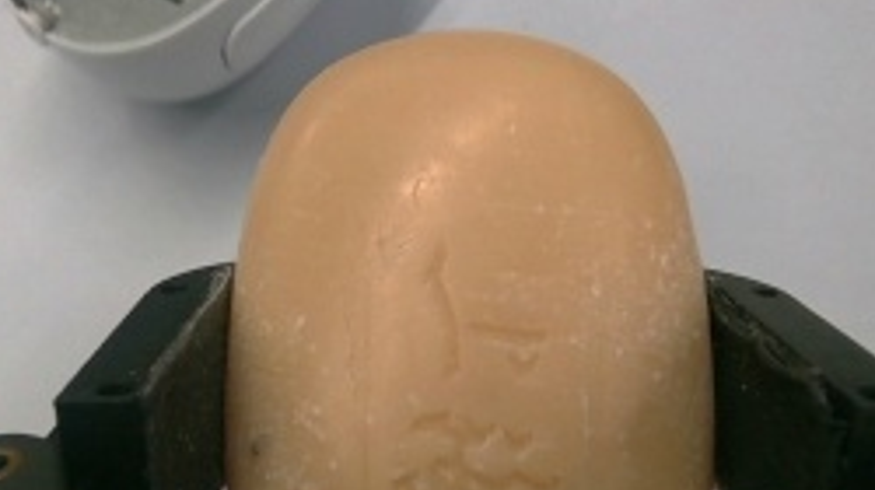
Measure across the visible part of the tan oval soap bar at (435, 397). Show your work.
Real size ≈ 5.7 cm
Opposite edges: (229, 397), (708, 397)
Size in the image = 708 - 229 = 479 px
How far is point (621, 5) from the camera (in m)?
0.234
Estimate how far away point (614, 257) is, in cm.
8.5
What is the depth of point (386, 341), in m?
0.081
